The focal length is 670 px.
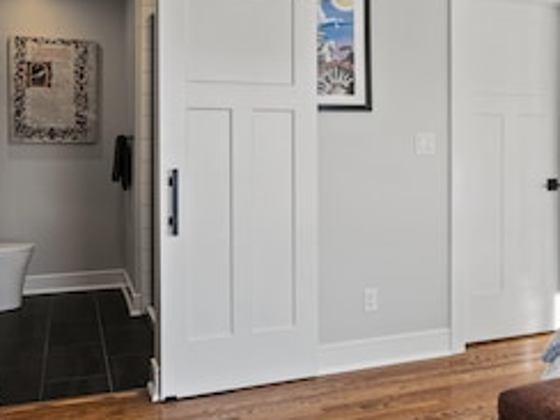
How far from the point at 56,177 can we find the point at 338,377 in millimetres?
3176

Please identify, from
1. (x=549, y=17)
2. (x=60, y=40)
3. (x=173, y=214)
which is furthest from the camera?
(x=60, y=40)

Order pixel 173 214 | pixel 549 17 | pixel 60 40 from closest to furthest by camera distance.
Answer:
pixel 173 214
pixel 549 17
pixel 60 40

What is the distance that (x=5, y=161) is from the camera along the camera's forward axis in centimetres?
551

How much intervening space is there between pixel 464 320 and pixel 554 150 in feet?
3.88

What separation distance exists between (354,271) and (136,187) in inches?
75.3

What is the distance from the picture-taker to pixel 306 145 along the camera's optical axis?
133 inches

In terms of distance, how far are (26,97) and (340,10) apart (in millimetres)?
3026

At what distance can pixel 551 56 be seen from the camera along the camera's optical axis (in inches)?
152

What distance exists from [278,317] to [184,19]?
4.95 ft

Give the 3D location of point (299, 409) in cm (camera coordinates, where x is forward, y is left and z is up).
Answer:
(309, -11, -88)

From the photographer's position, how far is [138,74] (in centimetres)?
453

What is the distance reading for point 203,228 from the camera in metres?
3.28

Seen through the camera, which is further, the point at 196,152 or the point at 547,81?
the point at 547,81

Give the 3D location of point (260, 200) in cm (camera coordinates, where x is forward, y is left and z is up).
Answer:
(334, 8, 5)

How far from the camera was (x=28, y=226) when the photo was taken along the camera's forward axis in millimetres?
5584

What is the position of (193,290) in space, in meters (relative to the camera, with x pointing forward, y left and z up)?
(3.29, 0.38, -0.36)

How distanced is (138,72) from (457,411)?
2928mm

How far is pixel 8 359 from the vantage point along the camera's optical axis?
3.94 meters

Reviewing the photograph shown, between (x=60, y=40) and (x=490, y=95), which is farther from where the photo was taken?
(x=60, y=40)

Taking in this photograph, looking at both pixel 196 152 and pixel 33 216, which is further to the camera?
pixel 33 216

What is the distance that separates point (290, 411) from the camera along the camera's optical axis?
121 inches

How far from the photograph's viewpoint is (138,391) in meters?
3.43
